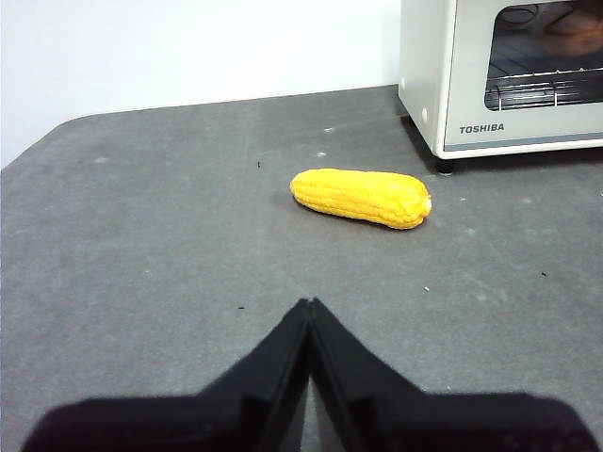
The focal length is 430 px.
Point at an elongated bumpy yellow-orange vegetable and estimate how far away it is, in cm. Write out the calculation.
Location: (361, 197)
Opposite edges: (291, 181), (432, 208)
Size in pixels = sqrt((432 - 291)^2 + (208 - 181)^2) = 144 px
True size: about 13.2 cm
Depth = focal length * true size / size in pixels = 430 * 13.2 / 144 = 39.4 cm
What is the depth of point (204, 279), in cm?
33.4
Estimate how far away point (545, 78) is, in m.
0.376
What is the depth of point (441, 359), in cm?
25.3
